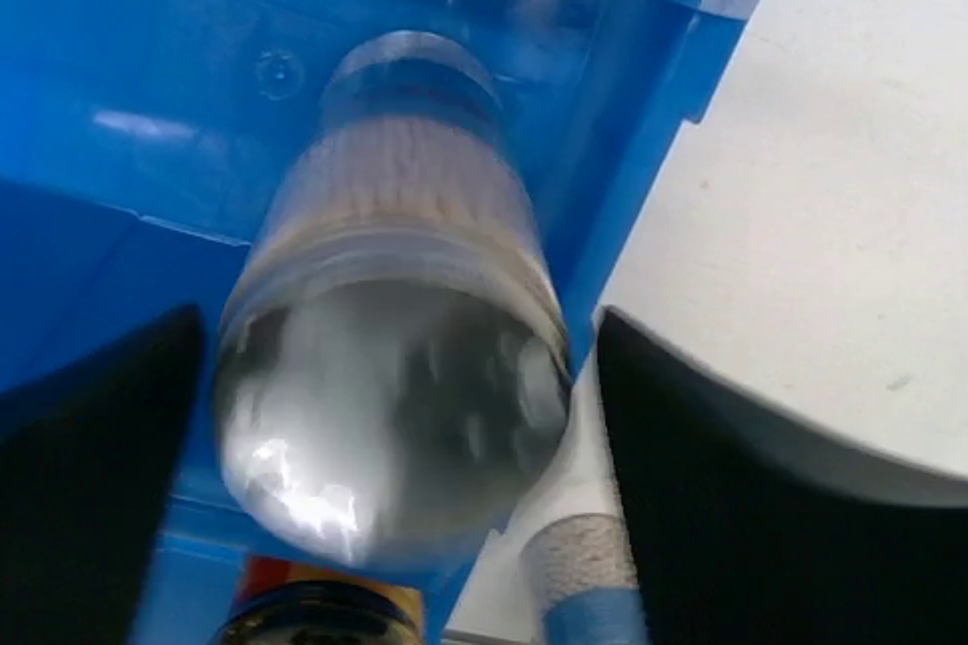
- the tall pale silver-capped bottle seen at (391, 379) range from camera (centimeters): 11.6
